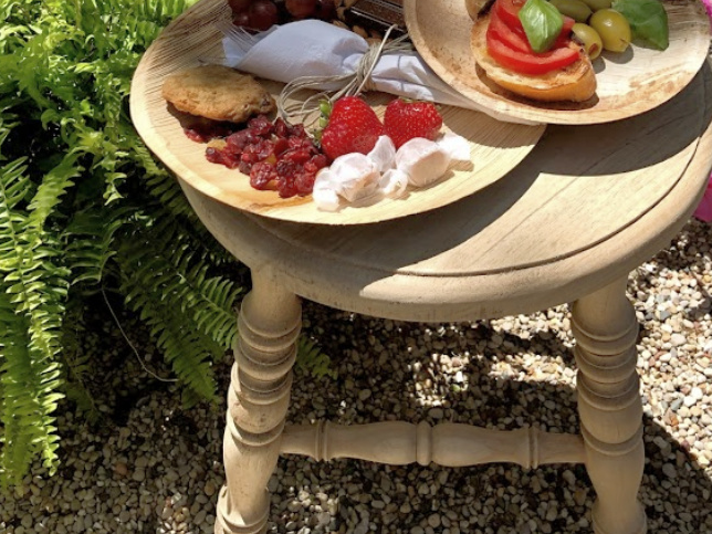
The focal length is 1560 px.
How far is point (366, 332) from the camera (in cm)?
115.6
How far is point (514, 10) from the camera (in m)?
0.891
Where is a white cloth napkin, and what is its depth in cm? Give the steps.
Pixel: (335, 61)
Edges: (222, 39), (482, 108)
Size in pixels = √((482 - 222)² + (108 - 39)²) = 269 px
Physical size ≈ 15.7 cm
Distance = focal length · physical size / size in pixels = 1560 · 15.7 / 269 = 91.0 cm
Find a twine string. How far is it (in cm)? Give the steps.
Pixel: (337, 84)
Edges: (281, 116), (409, 35)
Size in pixels = √((409 - 281)² + (116 - 35)²) = 151 px
Physical size ≈ 8.8 cm
Distance = focal length · physical size / size in pixels = 1560 · 8.8 / 151 = 90.9 cm
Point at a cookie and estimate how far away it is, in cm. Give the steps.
Pixel: (217, 93)
Edges: (163, 85), (273, 102)
Size in pixels = √((273 - 163)² + (102 - 85)²) = 111 px
Physical size ≈ 6.3 cm
Distance = focal length · physical size / size in pixels = 1560 · 6.3 / 111 = 88.5 cm
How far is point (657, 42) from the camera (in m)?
0.891
